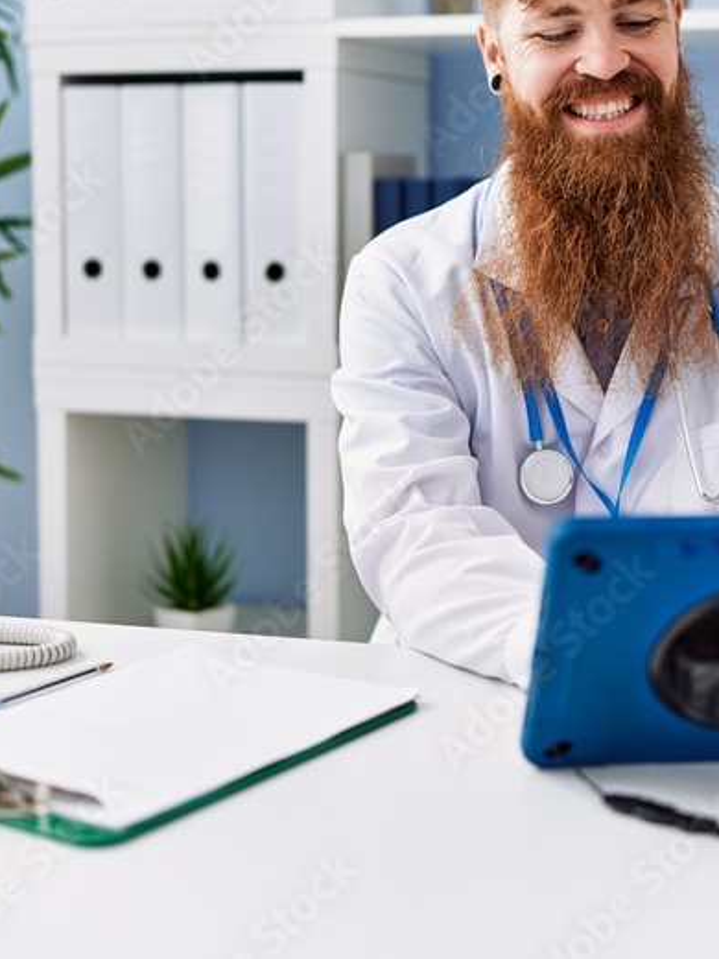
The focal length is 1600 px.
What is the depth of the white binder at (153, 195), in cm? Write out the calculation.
Edges: (149, 84), (153, 338)
Real size ≈ 39.4 cm
Size in pixels = √((153 − 149)² + (338 − 84)²) = 254 px
Depth = focal length × real size ÷ size in pixels = 1600 × 39.4 ÷ 254 = 248.2 cm
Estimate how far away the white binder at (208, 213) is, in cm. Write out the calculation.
Edges: (209, 84), (212, 342)
Real size ≈ 39.5 cm
Size in pixels = √((212 − 209)² + (342 − 84)²) = 258 px
Depth = focal length × real size ÷ size in pixels = 1600 × 39.5 ÷ 258 = 245.0 cm
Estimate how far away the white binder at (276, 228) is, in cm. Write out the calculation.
Edges: (269, 82), (274, 342)
Real size ≈ 39.5 cm
Size in pixels = √((274 − 269)² + (342 − 82)²) = 260 px
Depth = focal length × real size ÷ size in pixels = 1600 × 39.5 ÷ 260 = 243.1 cm
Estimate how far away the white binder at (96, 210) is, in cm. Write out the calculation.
Edges: (89, 84), (94, 337)
Real size ≈ 39.6 cm
Size in pixels = √((94 − 89)² + (337 − 84)²) = 253 px
Depth = focal length × real size ÷ size in pixels = 1600 × 39.6 ÷ 253 = 250.4 cm
